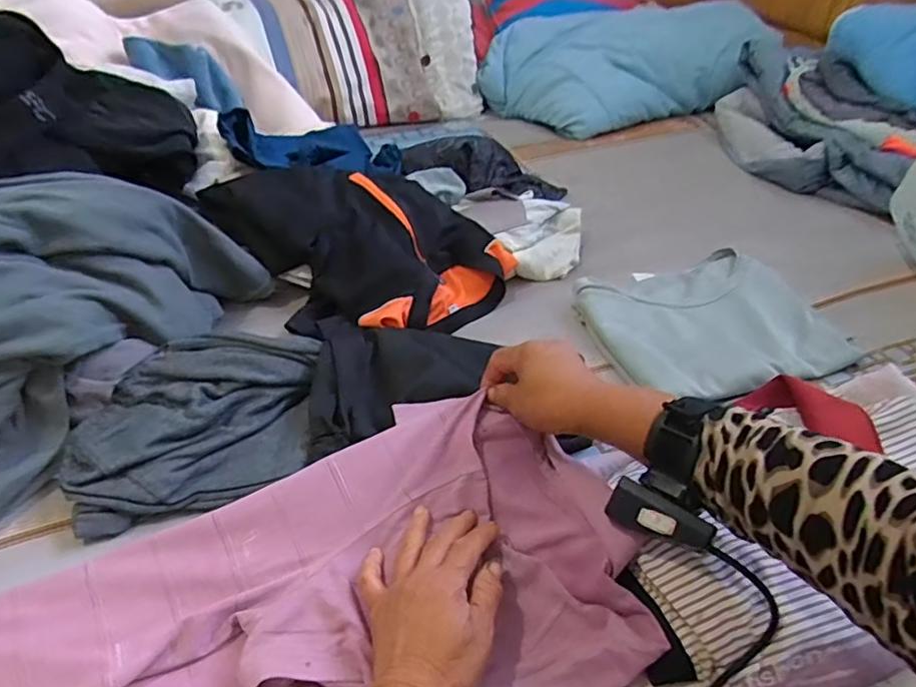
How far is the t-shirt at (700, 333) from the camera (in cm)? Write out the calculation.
Endpoints: (575, 292), (861, 357)
Real span ≈ 33.3 cm
Apparent span = √((861 - 575)² + (357 - 292)²) = 293 px
Focal length ≈ 600 px
Depth = focal length · real span / apparent span = 600 · 33.3 / 293 = 68.2 cm
